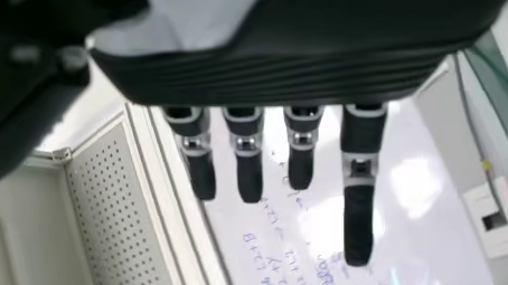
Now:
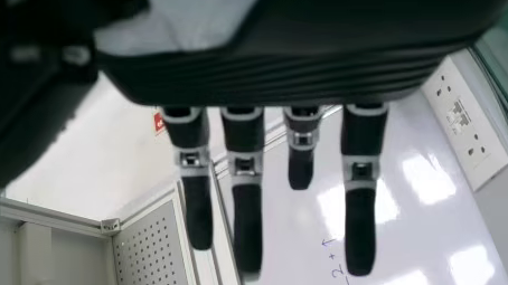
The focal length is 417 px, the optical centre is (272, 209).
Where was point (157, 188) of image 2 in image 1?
[105, 112]
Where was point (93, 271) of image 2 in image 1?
[49, 201]
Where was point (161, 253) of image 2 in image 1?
[115, 176]
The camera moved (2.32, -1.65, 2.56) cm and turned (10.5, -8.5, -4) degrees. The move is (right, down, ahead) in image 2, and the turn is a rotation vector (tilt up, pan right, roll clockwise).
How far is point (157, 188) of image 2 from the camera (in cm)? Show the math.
Same point in image 1: (105, 112)
Lens distortion: too large to triangulate
Estimated depth ~ 68.6 cm
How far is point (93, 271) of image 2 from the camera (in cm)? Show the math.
Same point in image 1: (49, 201)
Lens distortion: too large to triangulate
Estimated depth ~ 66.1 cm
